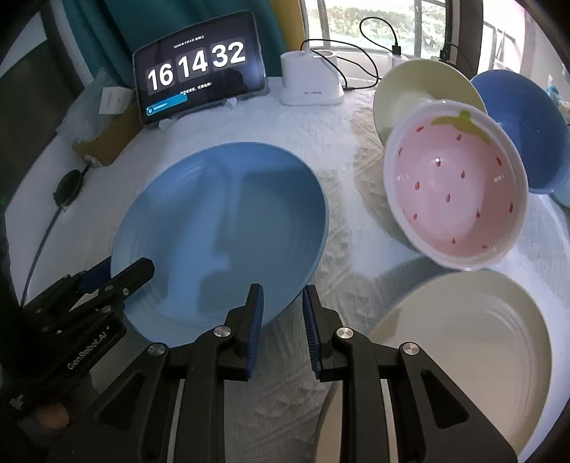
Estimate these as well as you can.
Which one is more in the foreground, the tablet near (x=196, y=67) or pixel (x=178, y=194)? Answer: The closer one is pixel (x=178, y=194).
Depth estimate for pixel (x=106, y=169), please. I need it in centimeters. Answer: The camera is 30.7 centimeters from pixel (x=106, y=169).
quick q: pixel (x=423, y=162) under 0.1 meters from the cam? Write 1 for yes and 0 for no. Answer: 0
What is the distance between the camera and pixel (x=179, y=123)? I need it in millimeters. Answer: About 325 millimeters from the camera.
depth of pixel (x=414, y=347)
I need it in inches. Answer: 2.5 inches, roughly.
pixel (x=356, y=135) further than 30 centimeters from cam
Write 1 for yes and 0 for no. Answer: 0
